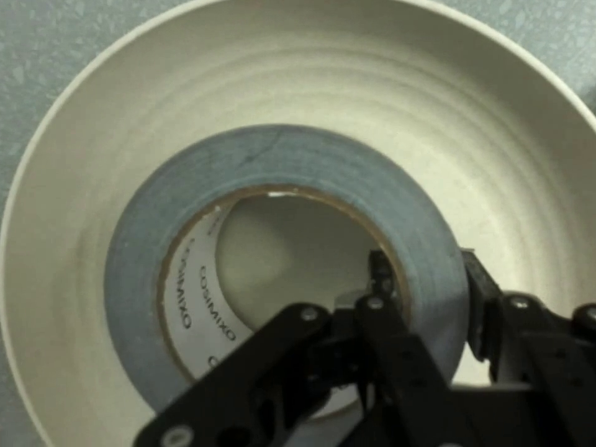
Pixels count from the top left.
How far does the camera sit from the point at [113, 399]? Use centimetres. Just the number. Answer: 22.1
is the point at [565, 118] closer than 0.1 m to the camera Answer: no
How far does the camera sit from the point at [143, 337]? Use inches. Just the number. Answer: 6.3
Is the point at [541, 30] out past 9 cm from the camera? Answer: yes
